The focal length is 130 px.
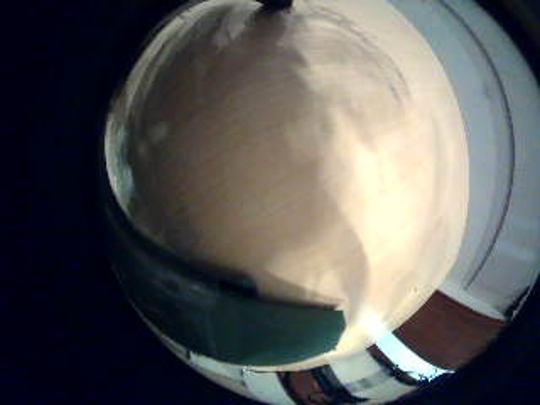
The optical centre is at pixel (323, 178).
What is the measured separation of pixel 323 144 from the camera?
4.2 cm

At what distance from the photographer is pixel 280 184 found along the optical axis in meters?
0.038

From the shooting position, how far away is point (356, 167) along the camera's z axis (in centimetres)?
4.6

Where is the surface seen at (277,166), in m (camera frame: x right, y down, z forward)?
(-0.014, -0.004, 0.037)

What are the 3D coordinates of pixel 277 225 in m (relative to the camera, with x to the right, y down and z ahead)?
(-0.015, 0.015, 0.038)

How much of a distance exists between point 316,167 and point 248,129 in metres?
0.025

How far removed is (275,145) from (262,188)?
0.013 m

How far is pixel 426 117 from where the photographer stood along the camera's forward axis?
6.8 centimetres

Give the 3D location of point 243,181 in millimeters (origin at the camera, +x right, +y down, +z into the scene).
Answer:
(-24, 1, 34)

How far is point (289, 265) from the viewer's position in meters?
0.040

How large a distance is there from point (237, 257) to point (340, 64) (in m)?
0.085

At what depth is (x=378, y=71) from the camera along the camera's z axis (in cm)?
5.1

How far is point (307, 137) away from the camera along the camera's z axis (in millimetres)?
40

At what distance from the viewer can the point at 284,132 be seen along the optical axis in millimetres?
37

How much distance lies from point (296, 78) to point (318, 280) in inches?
3.16

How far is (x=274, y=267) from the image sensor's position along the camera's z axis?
3.8cm

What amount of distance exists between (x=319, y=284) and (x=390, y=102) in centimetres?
9.3
